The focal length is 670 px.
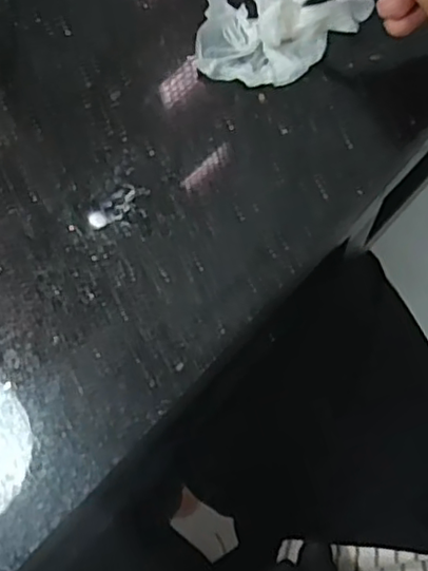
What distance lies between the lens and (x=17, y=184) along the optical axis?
303mm

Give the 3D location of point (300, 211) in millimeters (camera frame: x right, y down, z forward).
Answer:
(38, -32, 290)

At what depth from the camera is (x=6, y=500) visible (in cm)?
26.4

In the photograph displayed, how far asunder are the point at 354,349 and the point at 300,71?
0.700 feet

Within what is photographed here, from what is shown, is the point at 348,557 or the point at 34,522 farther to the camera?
the point at 348,557

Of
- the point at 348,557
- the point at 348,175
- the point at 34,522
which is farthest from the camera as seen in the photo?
the point at 348,557

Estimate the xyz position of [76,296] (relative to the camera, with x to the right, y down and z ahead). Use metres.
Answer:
(-0.058, 0.004, 0.286)

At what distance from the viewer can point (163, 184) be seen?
11.74 inches

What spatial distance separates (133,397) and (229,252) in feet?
0.236

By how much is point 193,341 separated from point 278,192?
7.5cm

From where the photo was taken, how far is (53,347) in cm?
28.0

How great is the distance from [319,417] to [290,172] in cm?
20.6

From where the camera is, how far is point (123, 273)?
0.288m

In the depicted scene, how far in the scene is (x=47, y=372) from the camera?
0.910 feet

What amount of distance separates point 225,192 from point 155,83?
2.56 inches

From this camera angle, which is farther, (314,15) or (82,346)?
(314,15)

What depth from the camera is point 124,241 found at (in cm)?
29.2

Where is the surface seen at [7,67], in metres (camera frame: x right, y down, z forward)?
(-0.101, -0.106, 0.321)

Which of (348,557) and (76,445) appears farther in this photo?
(348,557)

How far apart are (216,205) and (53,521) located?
14.3cm

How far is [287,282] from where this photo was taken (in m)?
0.283

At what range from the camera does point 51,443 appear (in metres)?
0.269

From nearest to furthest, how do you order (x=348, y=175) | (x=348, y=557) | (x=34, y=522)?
(x=34, y=522), (x=348, y=175), (x=348, y=557)
